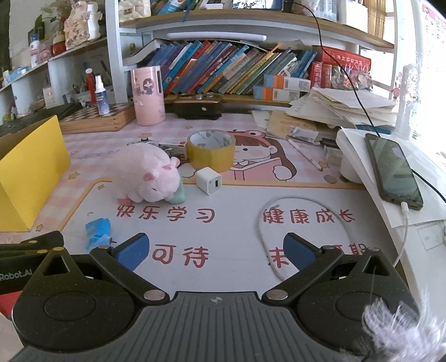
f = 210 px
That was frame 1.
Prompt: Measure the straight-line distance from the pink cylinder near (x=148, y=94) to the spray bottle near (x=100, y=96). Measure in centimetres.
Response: 14.5 cm.

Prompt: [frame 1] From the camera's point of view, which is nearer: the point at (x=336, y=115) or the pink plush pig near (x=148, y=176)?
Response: The pink plush pig near (x=148, y=176).

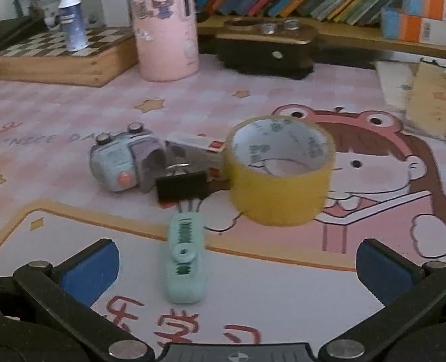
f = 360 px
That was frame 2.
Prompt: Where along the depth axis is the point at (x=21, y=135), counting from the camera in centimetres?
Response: 39.4 cm.

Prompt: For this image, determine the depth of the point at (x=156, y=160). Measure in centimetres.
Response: 29.5 cm.

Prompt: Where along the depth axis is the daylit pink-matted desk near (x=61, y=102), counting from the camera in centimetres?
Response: 46.1 cm.

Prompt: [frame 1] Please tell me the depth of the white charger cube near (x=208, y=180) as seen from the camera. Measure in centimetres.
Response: 28.1 cm.

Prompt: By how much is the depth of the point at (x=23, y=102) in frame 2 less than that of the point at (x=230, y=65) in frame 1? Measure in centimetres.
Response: 12.2 cm.

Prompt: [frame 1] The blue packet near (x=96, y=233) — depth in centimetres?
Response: 20.5 cm.

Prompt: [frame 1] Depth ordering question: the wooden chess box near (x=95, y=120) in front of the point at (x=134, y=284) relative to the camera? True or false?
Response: False.

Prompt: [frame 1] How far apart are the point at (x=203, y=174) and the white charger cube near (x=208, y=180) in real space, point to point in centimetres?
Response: 1.4 cm.

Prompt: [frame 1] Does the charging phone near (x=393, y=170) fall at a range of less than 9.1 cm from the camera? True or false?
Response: False.

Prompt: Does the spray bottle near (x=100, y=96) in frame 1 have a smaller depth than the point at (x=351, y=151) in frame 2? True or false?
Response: False.

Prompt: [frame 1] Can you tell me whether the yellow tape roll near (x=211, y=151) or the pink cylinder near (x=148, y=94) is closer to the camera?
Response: The yellow tape roll.

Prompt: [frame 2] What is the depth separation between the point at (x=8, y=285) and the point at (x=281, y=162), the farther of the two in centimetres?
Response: 24.7 cm.

